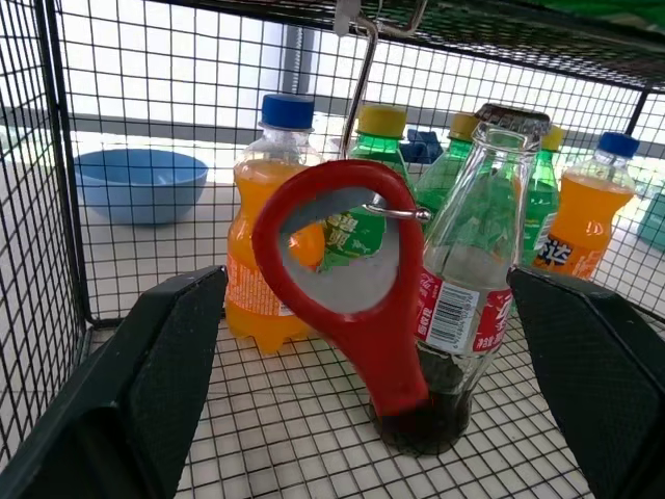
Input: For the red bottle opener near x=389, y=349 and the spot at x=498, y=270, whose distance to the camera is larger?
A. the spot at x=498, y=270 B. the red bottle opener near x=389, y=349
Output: A.
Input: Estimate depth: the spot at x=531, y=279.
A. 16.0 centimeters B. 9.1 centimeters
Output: B.
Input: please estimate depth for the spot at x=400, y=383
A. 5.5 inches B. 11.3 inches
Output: A.
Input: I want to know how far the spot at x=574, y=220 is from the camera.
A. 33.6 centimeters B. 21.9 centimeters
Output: A.
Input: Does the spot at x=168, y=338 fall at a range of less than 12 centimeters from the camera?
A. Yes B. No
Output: A.
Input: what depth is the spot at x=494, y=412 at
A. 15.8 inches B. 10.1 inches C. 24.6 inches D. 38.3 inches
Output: B.
